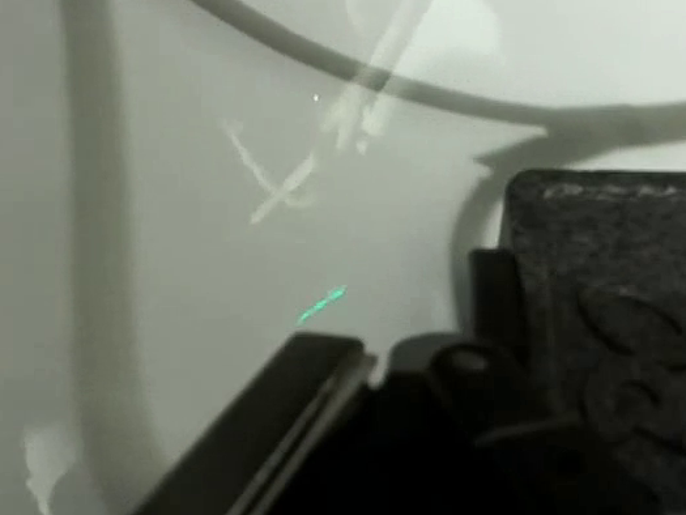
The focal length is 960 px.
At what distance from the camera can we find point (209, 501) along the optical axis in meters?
0.10

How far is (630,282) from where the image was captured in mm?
152

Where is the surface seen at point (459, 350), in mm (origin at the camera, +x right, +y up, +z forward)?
(15, -12, 125)

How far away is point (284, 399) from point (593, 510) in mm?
41

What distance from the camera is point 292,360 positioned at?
0.402 ft

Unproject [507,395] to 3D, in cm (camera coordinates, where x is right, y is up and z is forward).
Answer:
(2.0, -1.6, 11.4)

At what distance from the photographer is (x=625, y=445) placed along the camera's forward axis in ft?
0.44

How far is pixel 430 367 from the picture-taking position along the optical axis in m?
0.12

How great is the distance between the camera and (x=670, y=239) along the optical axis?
0.516ft

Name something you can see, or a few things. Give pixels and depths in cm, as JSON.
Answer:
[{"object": "block", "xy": [639, 220], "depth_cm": 16.1}]

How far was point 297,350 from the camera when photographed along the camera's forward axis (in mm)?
124

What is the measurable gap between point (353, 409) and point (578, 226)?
0.206 feet

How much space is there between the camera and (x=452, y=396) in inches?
4.57
